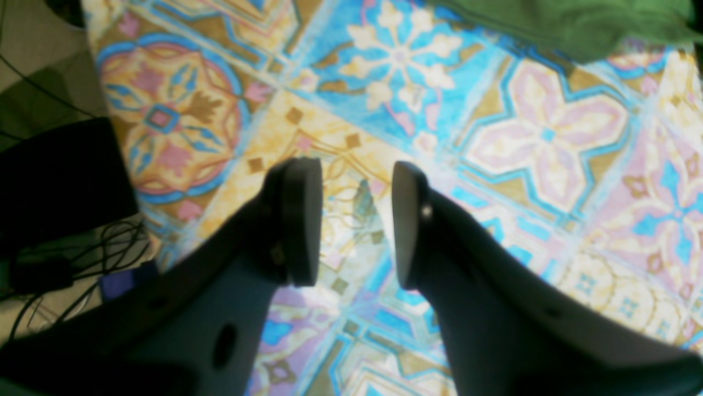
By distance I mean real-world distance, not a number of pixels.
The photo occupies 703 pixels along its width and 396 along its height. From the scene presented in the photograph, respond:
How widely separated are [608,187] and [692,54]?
3.21 inches

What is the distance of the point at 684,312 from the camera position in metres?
0.15

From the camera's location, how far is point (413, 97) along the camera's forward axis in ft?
0.49

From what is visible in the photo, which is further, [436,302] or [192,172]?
[192,172]

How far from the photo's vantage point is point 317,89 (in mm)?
149

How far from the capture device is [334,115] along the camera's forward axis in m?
0.15

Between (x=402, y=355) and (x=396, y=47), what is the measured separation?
155 mm

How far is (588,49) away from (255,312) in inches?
7.56

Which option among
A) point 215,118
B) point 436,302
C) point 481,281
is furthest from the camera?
point 215,118

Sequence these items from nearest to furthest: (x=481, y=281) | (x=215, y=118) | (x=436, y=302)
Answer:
(x=481, y=281)
(x=436, y=302)
(x=215, y=118)

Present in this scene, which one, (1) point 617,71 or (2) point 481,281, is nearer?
(2) point 481,281

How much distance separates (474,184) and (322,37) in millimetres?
105

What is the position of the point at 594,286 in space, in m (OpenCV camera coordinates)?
(0.125, 0.045, 0.153)

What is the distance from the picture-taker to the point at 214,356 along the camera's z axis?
66 mm

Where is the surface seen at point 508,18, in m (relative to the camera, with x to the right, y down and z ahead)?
(0.077, -0.089, 0.147)

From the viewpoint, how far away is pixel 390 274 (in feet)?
0.50

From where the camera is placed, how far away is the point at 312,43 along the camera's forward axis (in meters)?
0.15

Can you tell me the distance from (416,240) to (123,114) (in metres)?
0.15

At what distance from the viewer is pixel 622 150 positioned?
0.15 meters

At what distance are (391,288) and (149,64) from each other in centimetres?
16.3

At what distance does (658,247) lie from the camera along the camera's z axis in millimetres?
153

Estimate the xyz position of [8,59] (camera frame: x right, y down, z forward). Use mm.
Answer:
(-872, -354, 744)

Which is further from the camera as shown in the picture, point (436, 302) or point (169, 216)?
point (169, 216)
